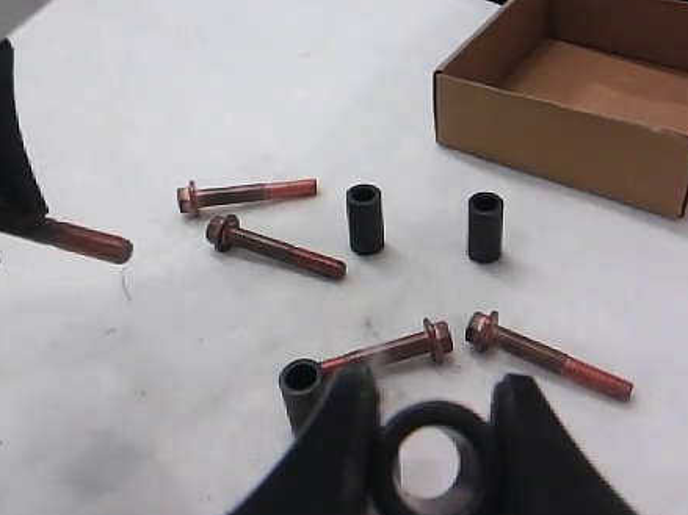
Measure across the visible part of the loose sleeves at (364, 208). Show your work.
Actual size: about 3.5 cm
Edge pixels: (363, 183), (367, 255)
Size in pixels = sqrt((367 - 363)^2 + (255 - 183)^2) = 72 px
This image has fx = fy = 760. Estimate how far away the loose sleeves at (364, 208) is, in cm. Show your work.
Distance from the camera = focal length * actual size / size in pixels = 760 * 3.5 / 72 = 36.9 cm
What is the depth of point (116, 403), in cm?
31.4
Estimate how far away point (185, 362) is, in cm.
32.9
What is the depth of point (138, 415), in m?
0.31
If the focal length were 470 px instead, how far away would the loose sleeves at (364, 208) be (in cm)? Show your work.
Distance from the camera = focal length * actual size / size in pixels = 470 * 3.5 / 72 = 22.8 cm
